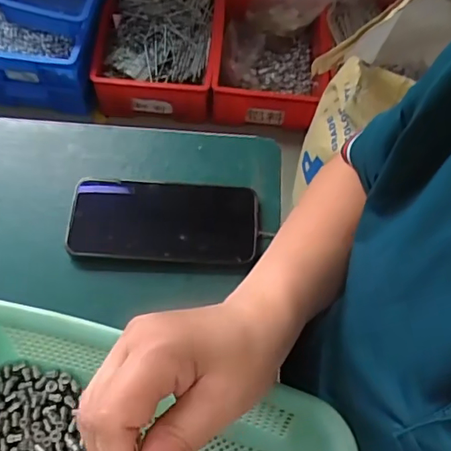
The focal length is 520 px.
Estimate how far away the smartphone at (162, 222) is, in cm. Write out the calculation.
Edge pixels: (69, 216), (259, 228)
True span across the view ≈ 16.6 cm
Span in the image = √((259 - 69)² + (228 - 216)²) = 190 px
Distance = focal length · true span / span in the image = 520 · 16.6 / 190 = 45.4 cm
